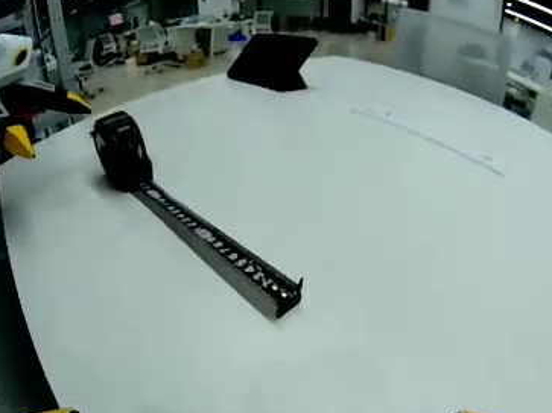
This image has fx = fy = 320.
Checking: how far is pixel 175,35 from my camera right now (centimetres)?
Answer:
about 393.5 cm
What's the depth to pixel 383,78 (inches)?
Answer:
about 30.1 in
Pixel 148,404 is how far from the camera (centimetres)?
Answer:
about 15.6 cm
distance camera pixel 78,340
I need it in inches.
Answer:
about 7.4 in
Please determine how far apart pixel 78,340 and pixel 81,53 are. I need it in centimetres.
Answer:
about 614.2 cm
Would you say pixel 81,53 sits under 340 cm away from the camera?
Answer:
no
